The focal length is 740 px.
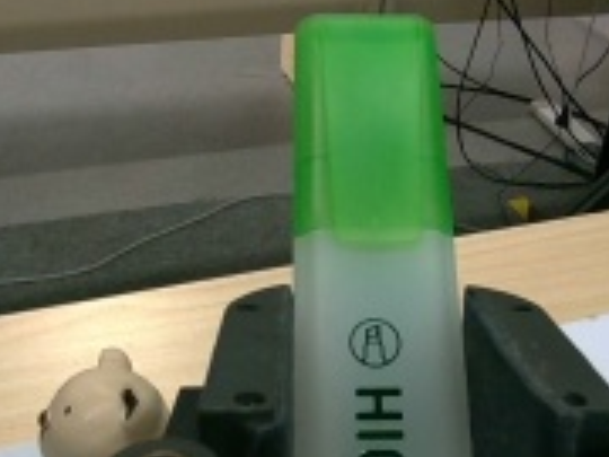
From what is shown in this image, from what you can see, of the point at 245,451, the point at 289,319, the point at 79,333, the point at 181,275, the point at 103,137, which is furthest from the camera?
the point at 103,137

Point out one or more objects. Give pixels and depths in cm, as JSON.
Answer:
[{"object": "green highlighter", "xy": [370, 231], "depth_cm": 9.6}]

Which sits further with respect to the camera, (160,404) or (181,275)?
(181,275)

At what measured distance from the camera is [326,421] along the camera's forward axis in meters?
0.086

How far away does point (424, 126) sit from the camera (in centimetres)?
10.4

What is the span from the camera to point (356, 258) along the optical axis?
0.094 metres

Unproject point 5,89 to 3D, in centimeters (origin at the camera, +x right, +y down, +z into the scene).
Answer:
(-82.9, -38.0, 209.1)

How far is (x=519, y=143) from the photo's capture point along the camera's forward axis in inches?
74.30

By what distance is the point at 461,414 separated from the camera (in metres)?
0.087

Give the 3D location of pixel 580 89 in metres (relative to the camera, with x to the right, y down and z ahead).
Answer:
(0.732, -0.365, 1.974)

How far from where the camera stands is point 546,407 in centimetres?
7.2

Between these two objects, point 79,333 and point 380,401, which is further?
point 79,333

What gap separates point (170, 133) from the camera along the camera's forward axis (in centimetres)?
194.3

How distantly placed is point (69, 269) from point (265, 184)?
0.513 metres

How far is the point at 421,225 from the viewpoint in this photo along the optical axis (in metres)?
0.096

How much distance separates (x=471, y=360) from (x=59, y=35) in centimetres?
150.9

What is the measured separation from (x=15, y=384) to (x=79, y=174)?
151.6 cm

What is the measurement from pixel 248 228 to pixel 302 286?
5.025ft
